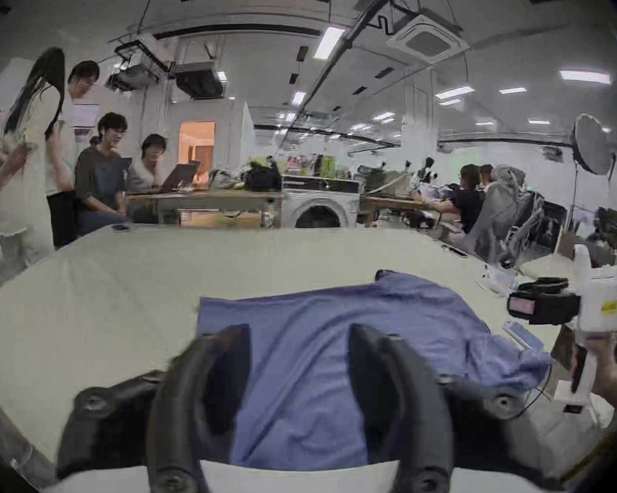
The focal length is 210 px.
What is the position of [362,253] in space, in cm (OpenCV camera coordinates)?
(22.1, 2.8, 84.3)

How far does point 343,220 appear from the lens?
5.138 feet

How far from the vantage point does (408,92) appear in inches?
201.98

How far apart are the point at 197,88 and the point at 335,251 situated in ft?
19.205

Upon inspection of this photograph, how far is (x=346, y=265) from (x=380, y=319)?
0.999 feet

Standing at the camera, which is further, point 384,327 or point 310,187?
point 310,187

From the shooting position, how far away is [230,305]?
16.53 inches

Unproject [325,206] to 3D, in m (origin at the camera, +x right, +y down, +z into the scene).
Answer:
(0.123, -0.292, 1.495)

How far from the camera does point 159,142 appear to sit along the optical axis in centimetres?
125.0

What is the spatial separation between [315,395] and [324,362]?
67 millimetres

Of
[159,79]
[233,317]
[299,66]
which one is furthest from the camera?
[299,66]

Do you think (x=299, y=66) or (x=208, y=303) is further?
(x=299, y=66)

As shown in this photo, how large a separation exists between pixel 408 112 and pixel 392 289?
7340 mm

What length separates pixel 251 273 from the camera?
0.594m

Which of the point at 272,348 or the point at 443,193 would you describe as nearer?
the point at 272,348

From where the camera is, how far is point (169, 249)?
0.671 metres

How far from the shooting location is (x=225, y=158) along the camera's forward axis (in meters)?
5.396

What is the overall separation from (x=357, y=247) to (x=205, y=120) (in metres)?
6.222

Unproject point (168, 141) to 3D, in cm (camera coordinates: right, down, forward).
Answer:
(-403.3, -302.8, 462.0)

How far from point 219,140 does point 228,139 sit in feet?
0.945

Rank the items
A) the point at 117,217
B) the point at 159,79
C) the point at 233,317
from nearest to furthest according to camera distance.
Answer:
1. the point at 233,317
2. the point at 117,217
3. the point at 159,79

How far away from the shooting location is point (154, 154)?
1255mm

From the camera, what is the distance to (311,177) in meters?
1.409
